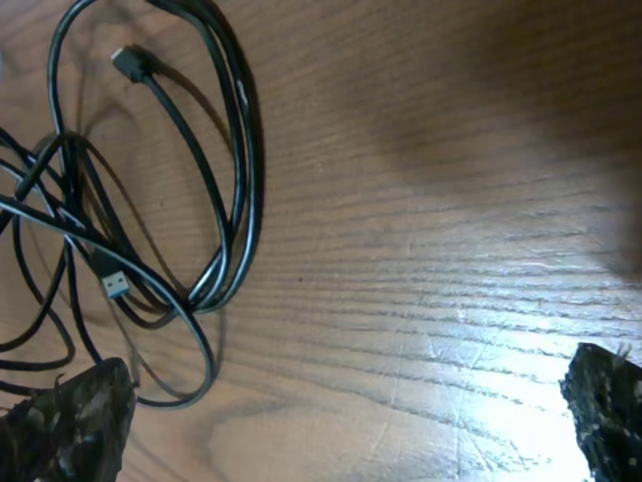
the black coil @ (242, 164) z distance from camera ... 7.2 inches
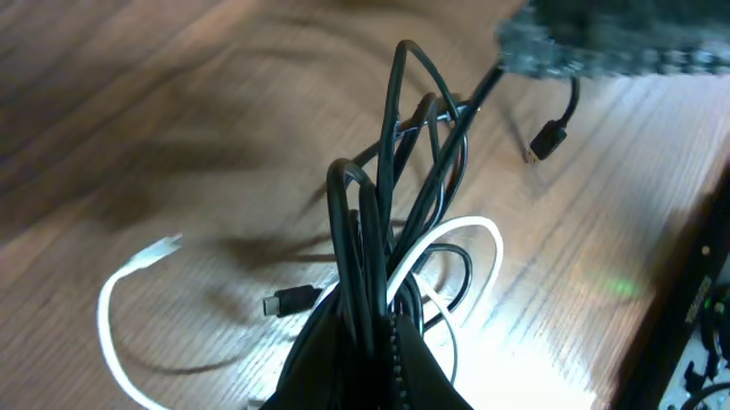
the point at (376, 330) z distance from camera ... 3.3 inches
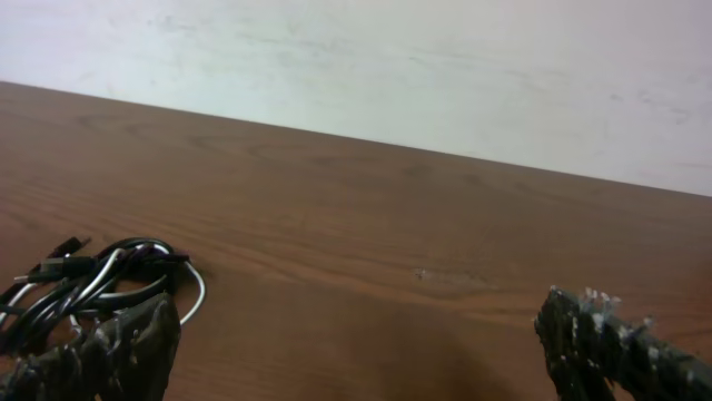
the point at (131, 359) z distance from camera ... 3.0 inches
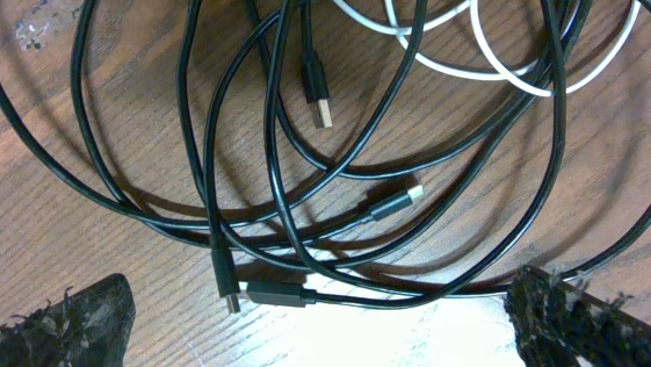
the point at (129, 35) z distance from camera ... 6.8 inches
